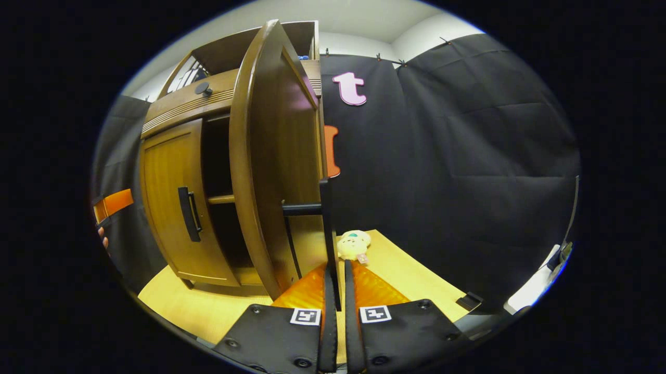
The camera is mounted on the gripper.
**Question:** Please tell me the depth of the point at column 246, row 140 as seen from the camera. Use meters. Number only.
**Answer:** 0.095

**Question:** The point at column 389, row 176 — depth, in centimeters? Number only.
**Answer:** 89.3

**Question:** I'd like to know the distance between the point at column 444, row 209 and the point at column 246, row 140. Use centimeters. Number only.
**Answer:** 91.9

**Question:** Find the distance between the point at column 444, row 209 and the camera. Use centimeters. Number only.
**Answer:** 73.9

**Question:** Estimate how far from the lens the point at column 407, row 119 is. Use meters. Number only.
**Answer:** 0.860

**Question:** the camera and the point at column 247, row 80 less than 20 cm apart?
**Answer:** Yes.

